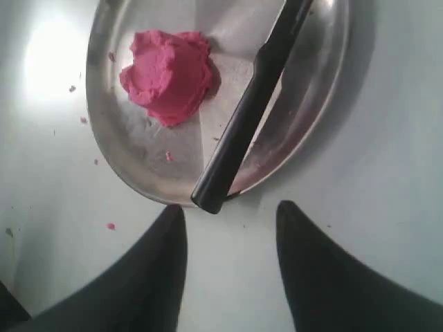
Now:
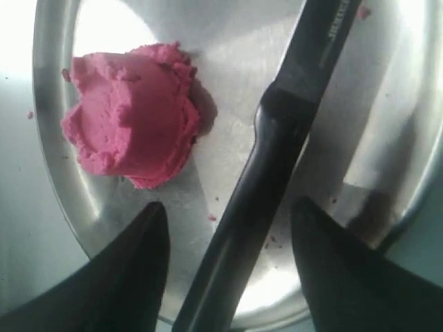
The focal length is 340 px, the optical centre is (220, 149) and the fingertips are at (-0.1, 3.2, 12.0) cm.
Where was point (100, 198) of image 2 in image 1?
[133, 137]
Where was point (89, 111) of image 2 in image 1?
[139, 68]
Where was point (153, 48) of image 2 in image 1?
[185, 33]
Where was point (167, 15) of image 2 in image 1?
[194, 14]
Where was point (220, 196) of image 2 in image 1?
[222, 123]
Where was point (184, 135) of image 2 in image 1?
[201, 85]
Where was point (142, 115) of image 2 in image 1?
[180, 65]
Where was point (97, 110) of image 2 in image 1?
[146, 66]
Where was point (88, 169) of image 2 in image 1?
[138, 101]
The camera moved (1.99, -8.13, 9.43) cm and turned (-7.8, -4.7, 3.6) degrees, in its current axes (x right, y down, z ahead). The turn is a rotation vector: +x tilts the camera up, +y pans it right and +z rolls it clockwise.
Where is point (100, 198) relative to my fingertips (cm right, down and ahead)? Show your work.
Match in image 1: (133, 137)
Lens distortion: small
Corrected for the turn = (133, 137) rotated by (7.8, 4.7, -3.6) degrees = (159, 95)
Disparity in y = 95 - 198 = -103 px
Pixels from centre = 95 - 149 = -54 px
Depth = (focal length * move down - pixels from centre * move ahead) / disparity = (340 * (-8.13) - (-54) * 9.43) / (-103) = (-2764.2 - (-509.22)) / (-103) = -2254.98 / (-103) = 21.9 cm
Right of the camera = (x - centre x) * depth / focal length = (100 - 220) * 21.9 / 340 = -7.7 cm
Down from the camera = (y - centre y) * depth / focal length = (198 - 149) * 21.9 / 340 = 3.2 cm
Offset = (right, down, depth) - fingertips = (-7.7, 3.2, 21.9) - (-0.1, 3.2, 12.0) = (-7.6, 0.0, 9.9) cm
Would closing now pinch that exact spot? no
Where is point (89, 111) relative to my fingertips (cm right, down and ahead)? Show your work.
Match in image 1: (139, 68)
Lens distortion: small
Corrected for the turn = (139, 68) rotated by (7.8, 4.7, -3.6) degrees = (159, 24)
Disparity in y = 24 - 111 = -87 px
Pixels from centre = 24 - 149 = -125 px
Depth = (focal length * move down - pixels from centre * move ahead) / disparity = (340 * (-8.13) - (-125) * 9.43) / (-87) = (-2764.2 - (-1178.75)) / (-87) = -1585.45 / (-87) = 18.2 cm
Right of the camera = (x - centre x) * depth / focal length = (89 - 220) * 18.2 / 340 = -7.0 cm
Down from the camera = (y - centre y) * depth / focal length = (111 - 149) * 18.2 / 340 = -2.0 cm
Offset = (right, down, depth) - fingertips = (-7.0, -2.0, 18.2) - (-0.1, 3.2, 12.0) = (-6.9, -5.2, 6.2) cm
Would closing now pinch that exact spot? no
